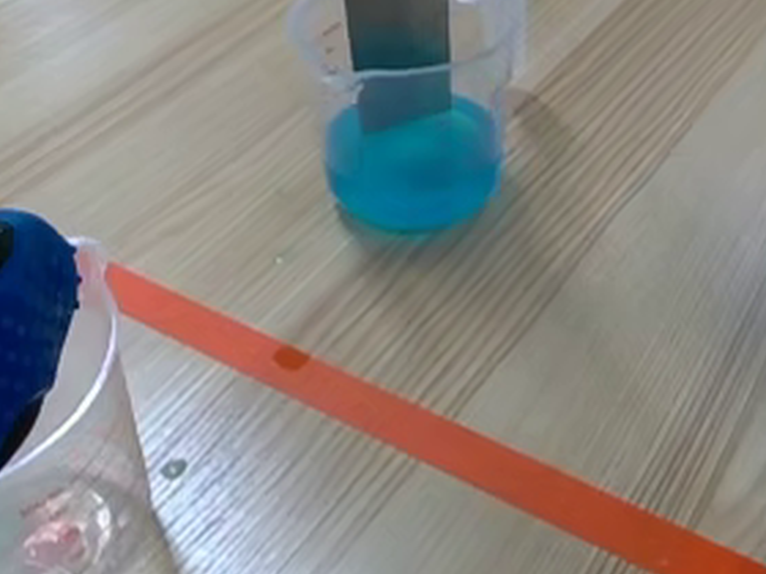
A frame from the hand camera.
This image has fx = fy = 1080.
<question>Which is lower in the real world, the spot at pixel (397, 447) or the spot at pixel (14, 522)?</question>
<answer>spot at pixel (397, 447)</answer>
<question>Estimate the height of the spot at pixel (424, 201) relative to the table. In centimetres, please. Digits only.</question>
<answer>1.8</answer>
